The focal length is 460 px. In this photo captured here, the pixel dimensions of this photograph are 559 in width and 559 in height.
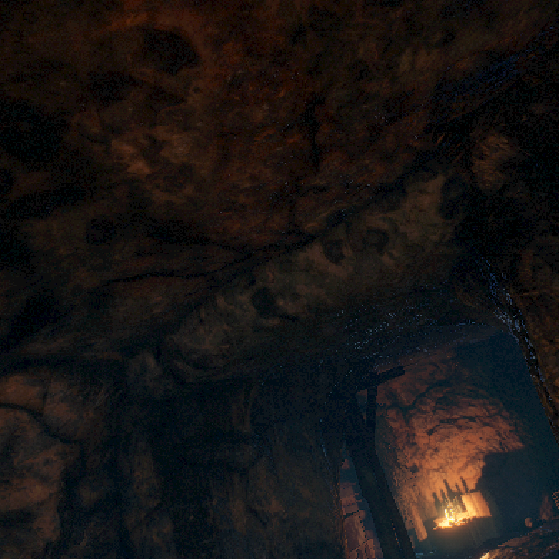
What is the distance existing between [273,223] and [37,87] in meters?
2.70

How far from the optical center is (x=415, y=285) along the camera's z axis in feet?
18.5

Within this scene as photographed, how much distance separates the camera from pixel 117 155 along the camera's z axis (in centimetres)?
339

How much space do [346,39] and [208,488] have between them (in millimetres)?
6611

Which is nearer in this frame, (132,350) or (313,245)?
(313,245)

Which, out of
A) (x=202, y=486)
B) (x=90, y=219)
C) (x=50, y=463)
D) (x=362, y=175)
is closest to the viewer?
(x=90, y=219)

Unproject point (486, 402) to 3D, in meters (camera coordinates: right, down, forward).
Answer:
(5.84, 3.39, 13.03)

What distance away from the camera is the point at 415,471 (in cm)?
1425

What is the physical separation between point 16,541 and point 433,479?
37.1 ft

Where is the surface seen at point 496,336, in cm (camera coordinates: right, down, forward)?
(628, 160, 1321)

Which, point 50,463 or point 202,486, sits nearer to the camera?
point 50,463

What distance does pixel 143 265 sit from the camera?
198 inches

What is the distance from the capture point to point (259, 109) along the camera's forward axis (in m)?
3.32

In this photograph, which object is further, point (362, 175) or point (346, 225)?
point (346, 225)

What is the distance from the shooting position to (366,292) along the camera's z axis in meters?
5.80

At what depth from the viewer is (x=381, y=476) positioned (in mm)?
9798

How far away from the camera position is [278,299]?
19.5 feet

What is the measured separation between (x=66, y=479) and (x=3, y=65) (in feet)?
20.0

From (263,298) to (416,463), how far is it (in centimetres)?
1072

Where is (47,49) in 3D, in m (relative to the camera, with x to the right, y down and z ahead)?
(-1.25, -1.25, 2.40)

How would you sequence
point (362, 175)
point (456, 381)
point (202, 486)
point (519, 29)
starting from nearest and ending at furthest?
point (519, 29) < point (362, 175) < point (202, 486) < point (456, 381)

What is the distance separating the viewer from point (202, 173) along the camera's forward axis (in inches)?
152

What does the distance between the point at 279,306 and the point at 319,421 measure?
4373 millimetres
